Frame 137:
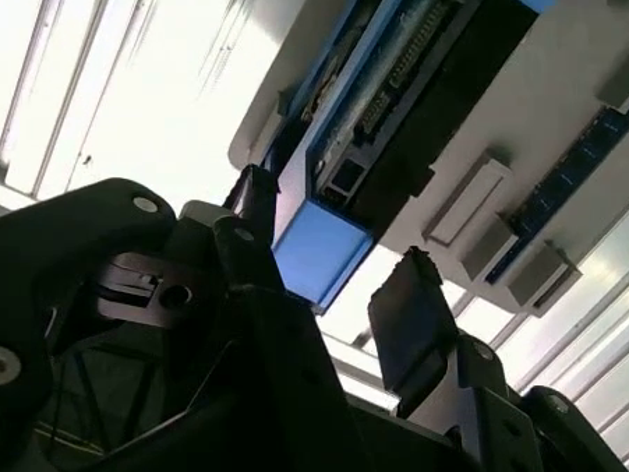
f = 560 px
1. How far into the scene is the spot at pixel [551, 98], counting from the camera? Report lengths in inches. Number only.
11.2
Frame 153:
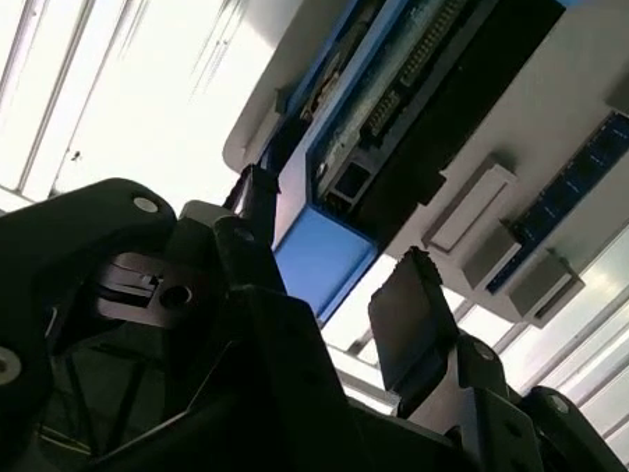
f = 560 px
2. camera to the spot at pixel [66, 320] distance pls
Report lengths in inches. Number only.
3.6
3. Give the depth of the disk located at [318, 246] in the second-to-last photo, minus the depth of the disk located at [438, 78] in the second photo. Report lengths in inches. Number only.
1.0
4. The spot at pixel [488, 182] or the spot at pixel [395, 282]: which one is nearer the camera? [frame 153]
spot at pixel [395, 282]
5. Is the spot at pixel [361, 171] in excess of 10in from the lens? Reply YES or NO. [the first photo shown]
NO
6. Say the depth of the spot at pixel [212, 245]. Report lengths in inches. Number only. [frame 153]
4.3
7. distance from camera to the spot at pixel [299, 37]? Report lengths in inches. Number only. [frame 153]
10.3
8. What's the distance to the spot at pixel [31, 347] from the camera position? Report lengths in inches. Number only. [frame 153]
2.5
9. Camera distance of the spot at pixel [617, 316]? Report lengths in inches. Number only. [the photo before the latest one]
14.0
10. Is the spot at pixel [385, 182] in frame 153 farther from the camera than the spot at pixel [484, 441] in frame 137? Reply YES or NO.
YES
